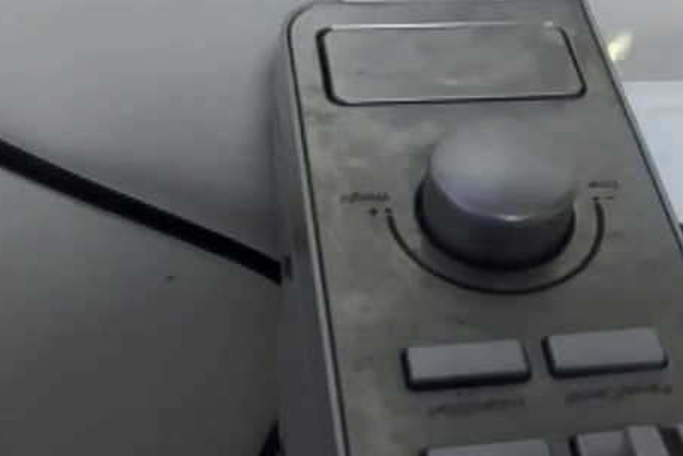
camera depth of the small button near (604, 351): 19.3 centimeters
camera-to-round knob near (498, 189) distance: 20.2 centimeters
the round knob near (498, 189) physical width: 3.0 centimeters
